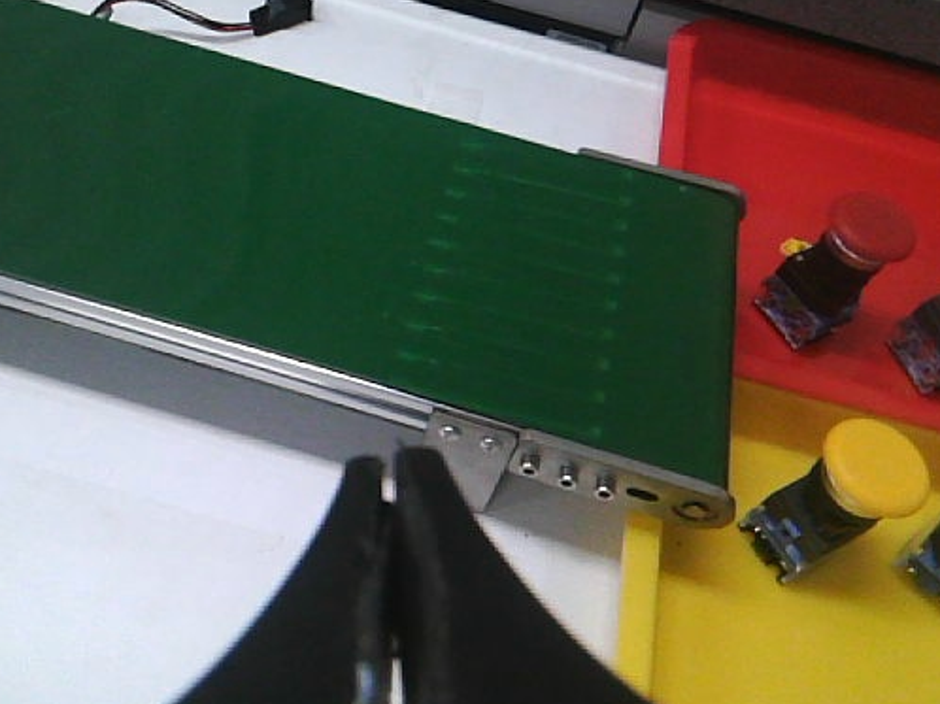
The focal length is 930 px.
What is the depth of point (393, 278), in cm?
37.5
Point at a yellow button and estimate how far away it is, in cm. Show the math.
Position in the image: (876, 472)
Edges: (825, 469), (925, 469)
Apparent size = 925 - 825 = 100 px
True size ≈ 3.5 cm
Distance = focal length · true size / apparent size = 930 · 3.5 / 100 = 32.5 cm
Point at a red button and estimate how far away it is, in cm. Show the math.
Position in the image: (869, 223)
Edges: (831, 228), (912, 228)
Apparent size = 912 - 831 = 81 px
True size ≈ 3.5 cm
Distance = focal length · true size / apparent size = 930 · 3.5 / 81 = 40.2 cm
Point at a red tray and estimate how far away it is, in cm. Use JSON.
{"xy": [805, 123], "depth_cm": 56.2}
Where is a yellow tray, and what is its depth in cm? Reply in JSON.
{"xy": [842, 653], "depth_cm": 37.2}
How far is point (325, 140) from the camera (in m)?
0.415
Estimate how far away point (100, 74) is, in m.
0.423
